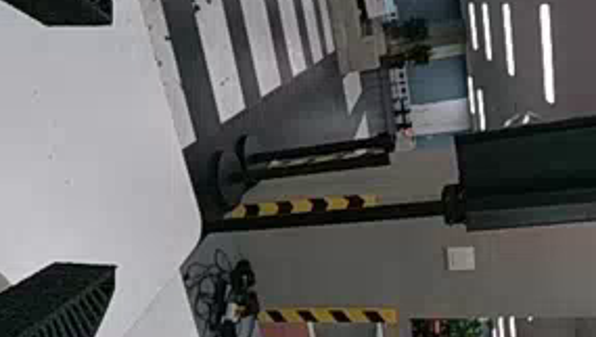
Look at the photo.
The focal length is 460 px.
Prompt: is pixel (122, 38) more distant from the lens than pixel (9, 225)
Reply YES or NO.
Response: YES

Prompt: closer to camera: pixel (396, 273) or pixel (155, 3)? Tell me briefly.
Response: Pixel (155, 3), it seems.

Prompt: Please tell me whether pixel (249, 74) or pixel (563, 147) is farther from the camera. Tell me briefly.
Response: Pixel (249, 74) sits farther back.

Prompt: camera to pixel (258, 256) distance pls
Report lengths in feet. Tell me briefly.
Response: Looks like 8.5 feet.

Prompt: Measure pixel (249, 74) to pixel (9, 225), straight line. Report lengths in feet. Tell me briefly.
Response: I'd say 9.0 feet.

